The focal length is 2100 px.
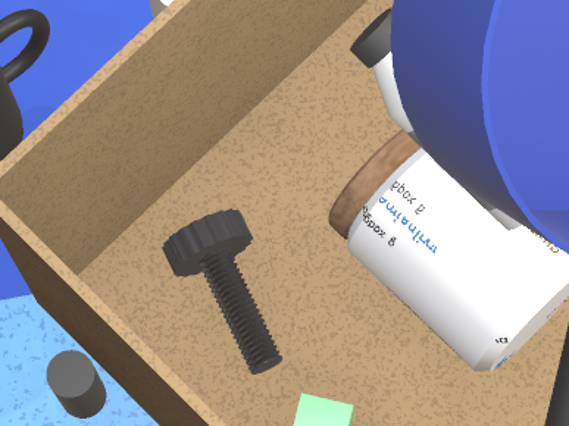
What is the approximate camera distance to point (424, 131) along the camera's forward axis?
1.004 metres

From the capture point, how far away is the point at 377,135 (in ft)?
3.922

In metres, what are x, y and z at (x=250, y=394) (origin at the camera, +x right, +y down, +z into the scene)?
(-0.019, 0.100, 1.155)

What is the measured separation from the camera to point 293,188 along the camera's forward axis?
3.897 feet

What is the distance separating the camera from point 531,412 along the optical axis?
1.149m

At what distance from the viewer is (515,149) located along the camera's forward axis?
1.039 meters

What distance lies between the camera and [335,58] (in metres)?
1.209

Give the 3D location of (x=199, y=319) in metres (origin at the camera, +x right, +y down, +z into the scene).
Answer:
(-0.048, 0.059, 1.168)

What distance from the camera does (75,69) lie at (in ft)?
3.988

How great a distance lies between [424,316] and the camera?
1.115m

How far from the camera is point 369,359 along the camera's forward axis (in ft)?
3.803
